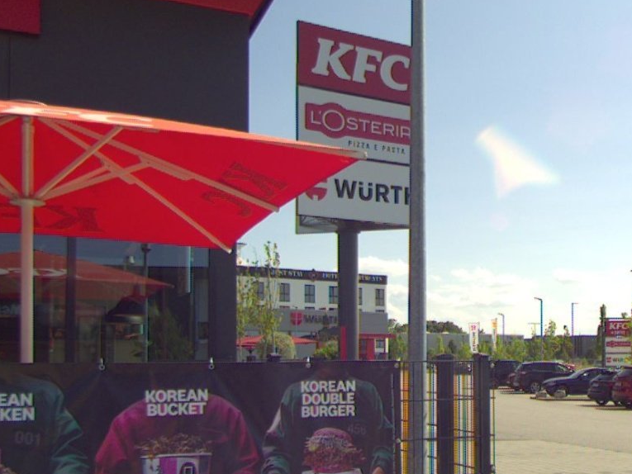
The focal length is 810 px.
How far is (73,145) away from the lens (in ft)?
20.6

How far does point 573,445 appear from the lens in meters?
13.0

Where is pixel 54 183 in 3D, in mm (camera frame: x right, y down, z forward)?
(-1969, -374, 6577)

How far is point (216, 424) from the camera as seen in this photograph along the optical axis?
3833mm

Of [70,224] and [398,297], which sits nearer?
[398,297]

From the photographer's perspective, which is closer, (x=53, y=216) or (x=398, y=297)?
(x=398, y=297)

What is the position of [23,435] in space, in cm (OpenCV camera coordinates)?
(-125, 83, 362)

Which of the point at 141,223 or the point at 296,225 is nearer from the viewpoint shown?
the point at 141,223

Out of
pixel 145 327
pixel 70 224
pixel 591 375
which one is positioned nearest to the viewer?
pixel 70 224

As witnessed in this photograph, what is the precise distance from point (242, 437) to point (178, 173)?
3.45 metres

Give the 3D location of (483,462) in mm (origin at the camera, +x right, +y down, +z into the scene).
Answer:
(2204, 2843, 10312)

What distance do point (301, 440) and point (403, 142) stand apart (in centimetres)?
176

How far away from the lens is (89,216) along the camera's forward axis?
828 cm

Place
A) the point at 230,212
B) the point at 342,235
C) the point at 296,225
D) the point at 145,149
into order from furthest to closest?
the point at 296,225, the point at 342,235, the point at 230,212, the point at 145,149

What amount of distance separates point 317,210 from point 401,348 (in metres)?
41.2

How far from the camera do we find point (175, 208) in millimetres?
8269

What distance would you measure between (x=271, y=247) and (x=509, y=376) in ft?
70.6

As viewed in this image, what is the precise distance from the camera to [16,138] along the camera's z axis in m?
6.51

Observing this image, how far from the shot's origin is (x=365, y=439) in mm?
4037

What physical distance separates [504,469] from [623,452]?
3285mm

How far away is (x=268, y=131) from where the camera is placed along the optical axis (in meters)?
5.44

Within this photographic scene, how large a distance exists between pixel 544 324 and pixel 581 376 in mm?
37149

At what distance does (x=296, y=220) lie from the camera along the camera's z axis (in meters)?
51.3
